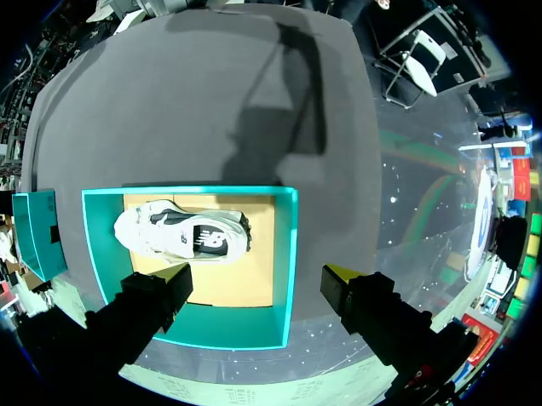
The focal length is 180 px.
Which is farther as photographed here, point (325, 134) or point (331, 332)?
point (331, 332)

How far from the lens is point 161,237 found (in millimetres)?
261

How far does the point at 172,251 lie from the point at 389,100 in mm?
1851

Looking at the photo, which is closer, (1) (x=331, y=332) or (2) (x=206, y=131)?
(2) (x=206, y=131)

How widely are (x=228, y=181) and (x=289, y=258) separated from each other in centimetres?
19.8

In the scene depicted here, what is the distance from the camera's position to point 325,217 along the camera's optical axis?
1.299 ft

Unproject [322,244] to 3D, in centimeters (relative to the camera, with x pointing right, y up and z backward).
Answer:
(12.0, -9.7, -40.2)

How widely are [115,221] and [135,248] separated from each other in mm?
101

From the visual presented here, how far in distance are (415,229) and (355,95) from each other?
64.53 inches

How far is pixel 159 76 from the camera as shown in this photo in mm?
306

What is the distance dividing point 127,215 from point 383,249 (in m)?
1.652

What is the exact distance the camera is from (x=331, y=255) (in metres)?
0.408

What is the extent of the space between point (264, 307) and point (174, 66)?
0.648 m

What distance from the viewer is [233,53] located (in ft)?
1.071

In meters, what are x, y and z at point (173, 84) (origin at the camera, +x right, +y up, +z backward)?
(-0.231, 0.284, -0.316)

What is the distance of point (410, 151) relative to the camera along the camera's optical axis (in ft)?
4.153

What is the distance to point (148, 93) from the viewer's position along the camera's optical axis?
0.308m

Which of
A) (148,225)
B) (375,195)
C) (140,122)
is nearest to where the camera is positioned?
(148,225)

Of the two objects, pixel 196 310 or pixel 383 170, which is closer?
pixel 196 310

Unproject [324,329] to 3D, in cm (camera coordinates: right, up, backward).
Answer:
(48.7, -113.4, -127.3)

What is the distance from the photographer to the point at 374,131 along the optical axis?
1.302 feet

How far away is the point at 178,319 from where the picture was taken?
0.302 m

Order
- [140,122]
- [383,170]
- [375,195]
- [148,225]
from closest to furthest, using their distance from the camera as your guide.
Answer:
[148,225]
[140,122]
[375,195]
[383,170]
